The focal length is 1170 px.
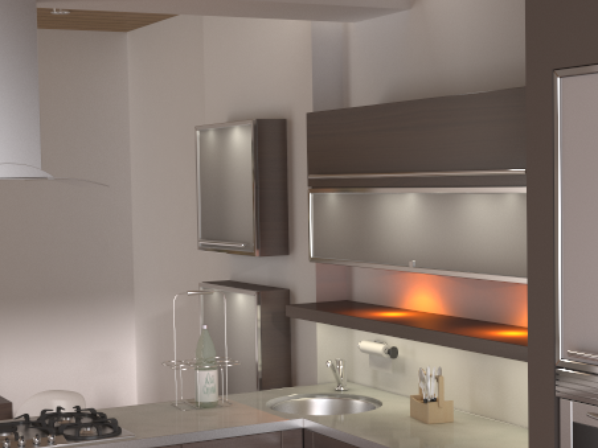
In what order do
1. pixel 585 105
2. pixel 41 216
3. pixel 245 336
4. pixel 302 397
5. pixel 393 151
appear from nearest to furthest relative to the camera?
pixel 585 105
pixel 393 151
pixel 302 397
pixel 245 336
pixel 41 216

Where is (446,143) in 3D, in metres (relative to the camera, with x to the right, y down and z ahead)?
(0.48, -0.27, 3.91)

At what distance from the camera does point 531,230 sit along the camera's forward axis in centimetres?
314

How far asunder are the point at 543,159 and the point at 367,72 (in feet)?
6.14

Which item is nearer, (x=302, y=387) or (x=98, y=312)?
(x=302, y=387)

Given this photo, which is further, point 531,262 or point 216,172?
point 216,172

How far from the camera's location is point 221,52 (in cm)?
569

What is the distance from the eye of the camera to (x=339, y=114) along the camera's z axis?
14.7ft

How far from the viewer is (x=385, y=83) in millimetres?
4755

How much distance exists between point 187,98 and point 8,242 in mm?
1398

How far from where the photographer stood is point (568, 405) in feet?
9.98

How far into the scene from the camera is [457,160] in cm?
386

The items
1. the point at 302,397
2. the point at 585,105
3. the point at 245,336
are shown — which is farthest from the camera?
the point at 245,336

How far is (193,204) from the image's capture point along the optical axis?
6.38m

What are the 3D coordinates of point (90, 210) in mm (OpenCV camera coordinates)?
(-1260, -80, 7033)

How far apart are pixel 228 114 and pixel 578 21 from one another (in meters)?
2.88

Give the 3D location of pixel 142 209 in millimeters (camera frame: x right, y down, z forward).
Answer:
(-945, -88, 7022)

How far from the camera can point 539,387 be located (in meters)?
3.13

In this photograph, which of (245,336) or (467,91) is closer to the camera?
(467,91)

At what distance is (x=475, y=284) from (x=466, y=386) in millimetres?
387

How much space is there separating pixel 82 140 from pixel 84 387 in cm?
150

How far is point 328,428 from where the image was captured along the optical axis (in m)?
4.15

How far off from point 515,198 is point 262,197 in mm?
1687
